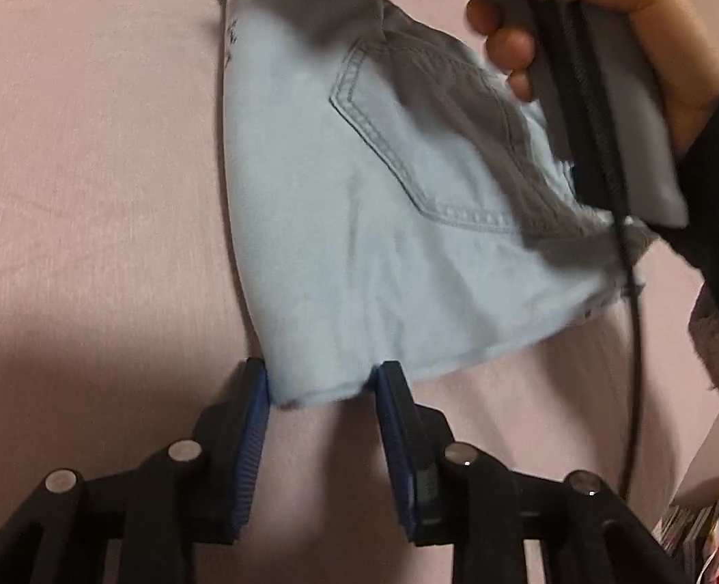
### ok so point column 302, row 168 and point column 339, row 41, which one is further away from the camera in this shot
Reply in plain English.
Point column 339, row 41 sits farther back.

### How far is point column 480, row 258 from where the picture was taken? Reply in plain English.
I'd say 14.8 centimetres.

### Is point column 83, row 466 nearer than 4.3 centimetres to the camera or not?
No.

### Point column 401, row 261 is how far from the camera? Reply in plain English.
It's about 13.6 centimetres away.

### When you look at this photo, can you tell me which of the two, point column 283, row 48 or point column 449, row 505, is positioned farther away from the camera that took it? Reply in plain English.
Point column 283, row 48 is further.

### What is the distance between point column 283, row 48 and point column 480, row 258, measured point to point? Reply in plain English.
Around 11.1 centimetres.

